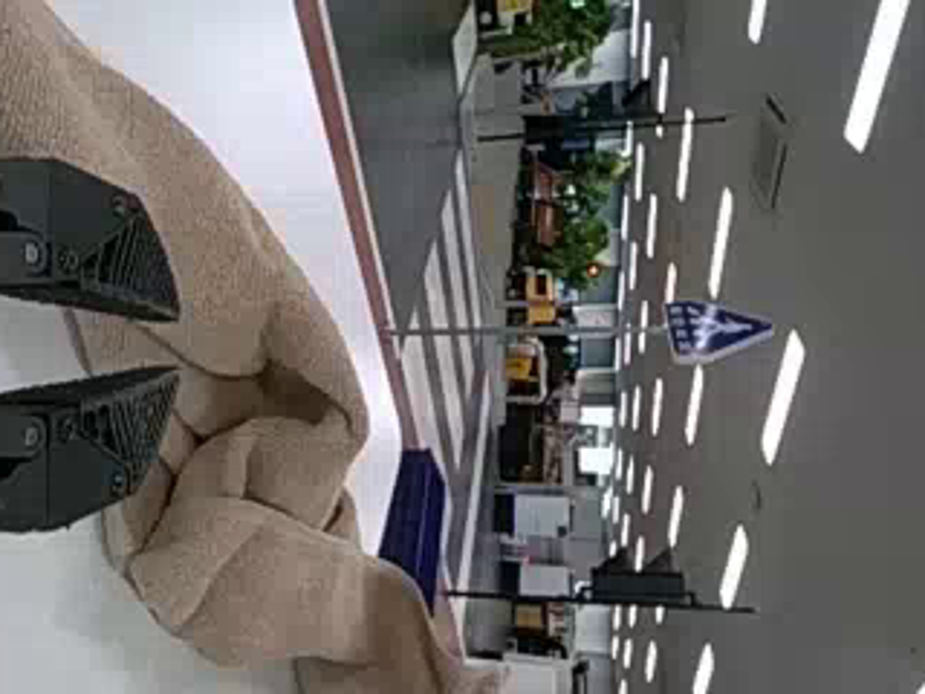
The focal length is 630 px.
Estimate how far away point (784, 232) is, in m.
4.87
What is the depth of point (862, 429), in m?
3.66
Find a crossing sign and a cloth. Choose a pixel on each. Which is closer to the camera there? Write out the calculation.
Crossing sign: pixel (712, 331), depth ≈ 313.4 cm
Cloth: pixel (252, 573), depth ≈ 30.4 cm
Comparison: 30.4 < 313.4
Answer: cloth
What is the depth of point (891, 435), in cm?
334.9
